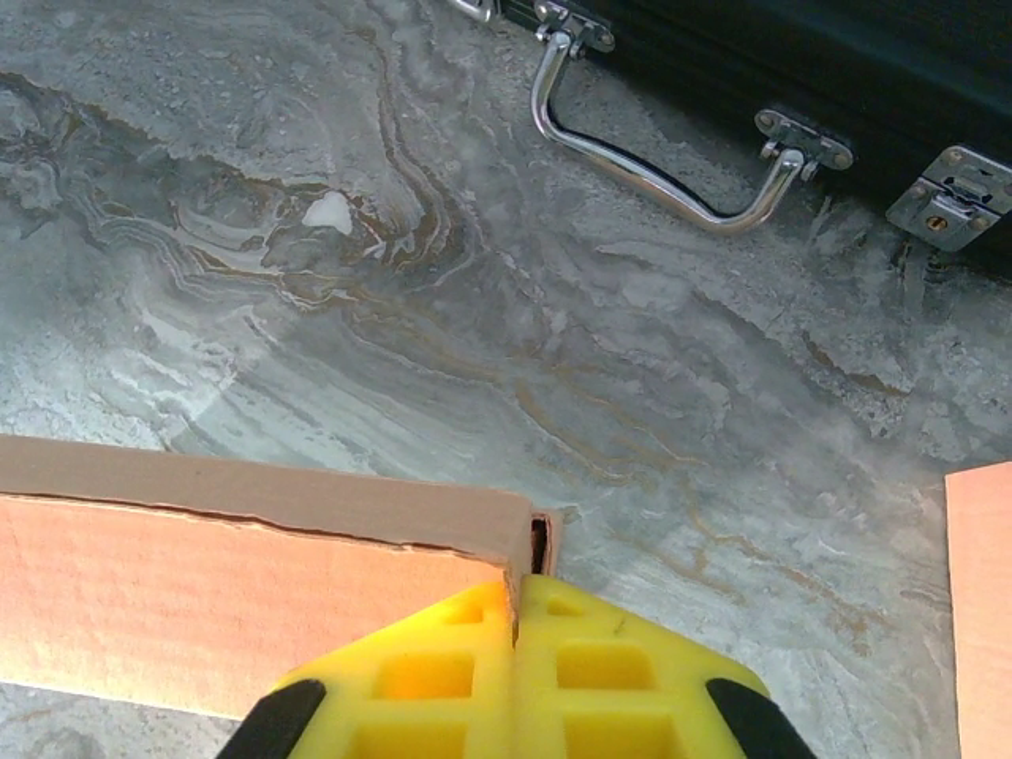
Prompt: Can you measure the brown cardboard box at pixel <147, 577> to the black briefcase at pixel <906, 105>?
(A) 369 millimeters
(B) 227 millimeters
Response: (B)

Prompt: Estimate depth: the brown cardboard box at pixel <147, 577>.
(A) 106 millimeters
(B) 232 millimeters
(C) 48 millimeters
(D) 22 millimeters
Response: (A)

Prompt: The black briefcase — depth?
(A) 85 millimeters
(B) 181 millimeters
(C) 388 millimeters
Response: (B)

